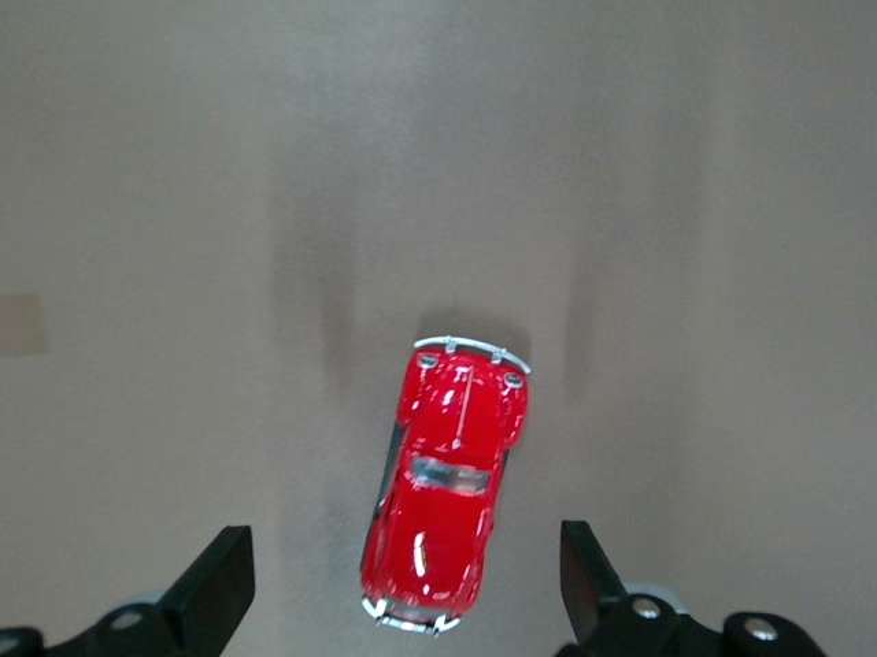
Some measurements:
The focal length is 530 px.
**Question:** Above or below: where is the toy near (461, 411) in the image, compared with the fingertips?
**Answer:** above

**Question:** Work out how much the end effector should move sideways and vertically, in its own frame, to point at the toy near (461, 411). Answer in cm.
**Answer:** 1.6 right; 3.5 up

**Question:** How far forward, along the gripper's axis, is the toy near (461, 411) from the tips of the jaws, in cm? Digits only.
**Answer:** 1.6

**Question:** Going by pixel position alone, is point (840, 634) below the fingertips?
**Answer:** yes

